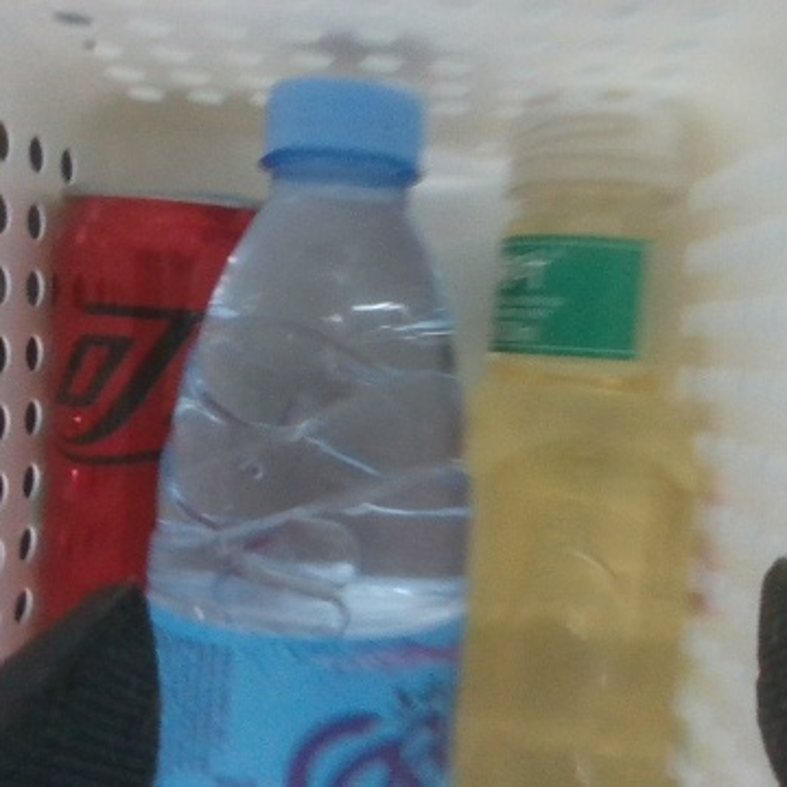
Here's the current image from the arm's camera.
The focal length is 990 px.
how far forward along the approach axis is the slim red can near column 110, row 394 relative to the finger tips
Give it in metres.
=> 0.129 metres
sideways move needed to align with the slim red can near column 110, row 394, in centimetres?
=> Left 8.3 centimetres
